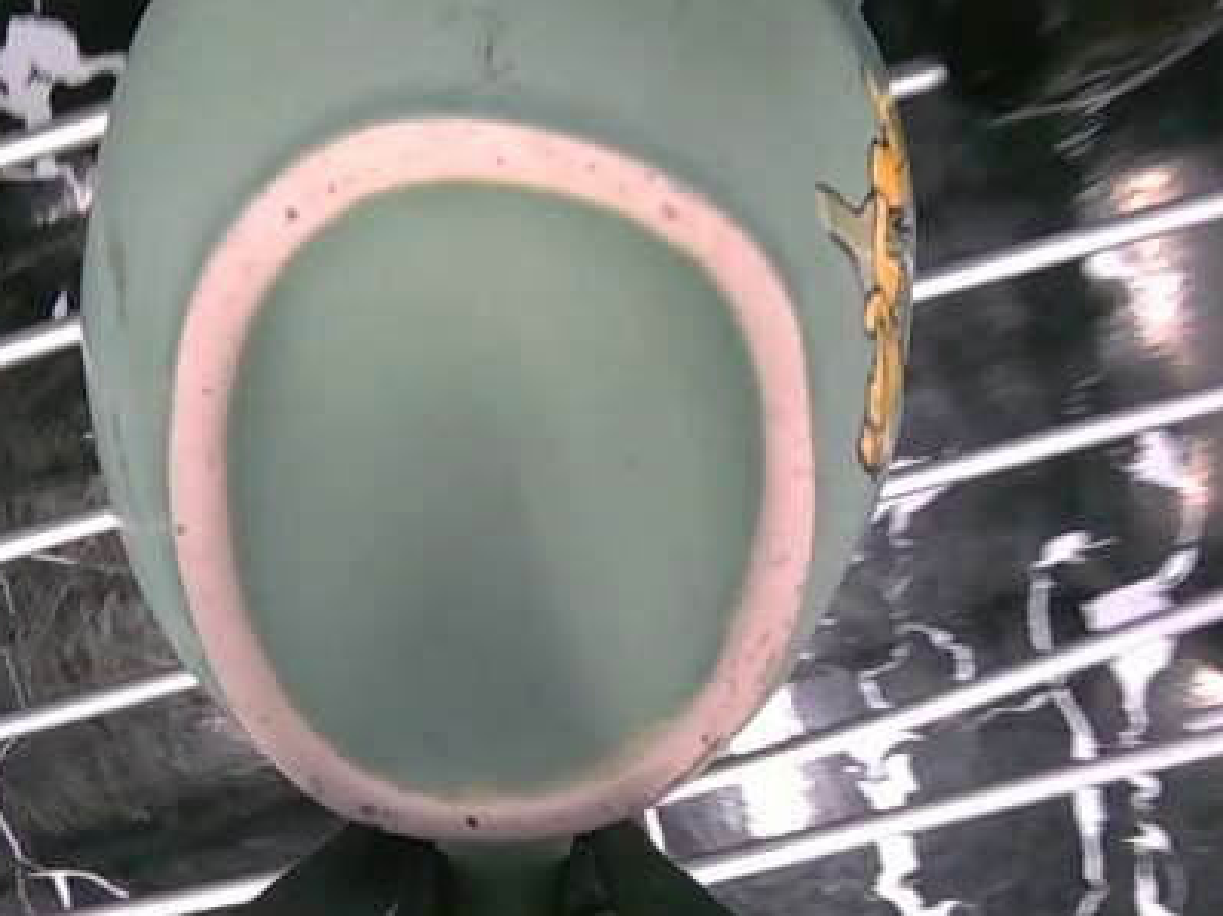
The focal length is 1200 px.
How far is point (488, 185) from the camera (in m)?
0.07
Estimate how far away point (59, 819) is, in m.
0.22
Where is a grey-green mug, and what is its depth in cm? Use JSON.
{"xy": [498, 249], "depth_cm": 7.2}
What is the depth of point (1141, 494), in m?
0.20
